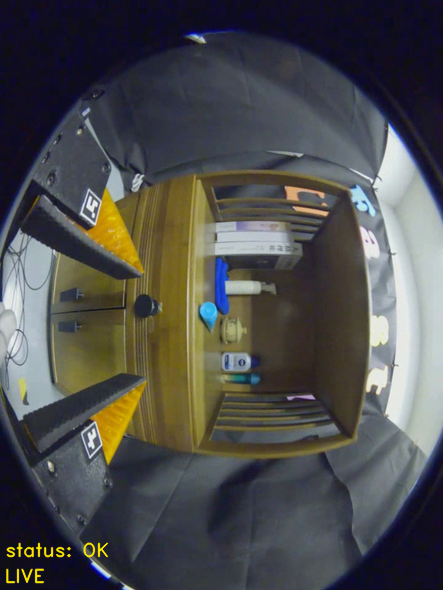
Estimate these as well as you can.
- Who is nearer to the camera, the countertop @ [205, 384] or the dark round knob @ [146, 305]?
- the dark round knob
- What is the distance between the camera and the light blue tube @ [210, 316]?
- 341 millimetres
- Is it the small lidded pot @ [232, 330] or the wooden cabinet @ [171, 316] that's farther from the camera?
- the small lidded pot
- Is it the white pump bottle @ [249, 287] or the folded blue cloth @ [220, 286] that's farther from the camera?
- the white pump bottle
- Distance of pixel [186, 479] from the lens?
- 560 millimetres
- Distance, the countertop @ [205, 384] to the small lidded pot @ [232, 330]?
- 219 millimetres
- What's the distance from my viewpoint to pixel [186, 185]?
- 333 millimetres
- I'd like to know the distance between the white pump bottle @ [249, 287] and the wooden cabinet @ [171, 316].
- 360 millimetres
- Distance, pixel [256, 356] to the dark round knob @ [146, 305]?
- 448 millimetres
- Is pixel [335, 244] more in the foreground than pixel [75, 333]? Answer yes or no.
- no
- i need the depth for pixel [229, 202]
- 454 millimetres
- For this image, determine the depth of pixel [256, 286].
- 598 millimetres
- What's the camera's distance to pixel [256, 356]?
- 595 millimetres
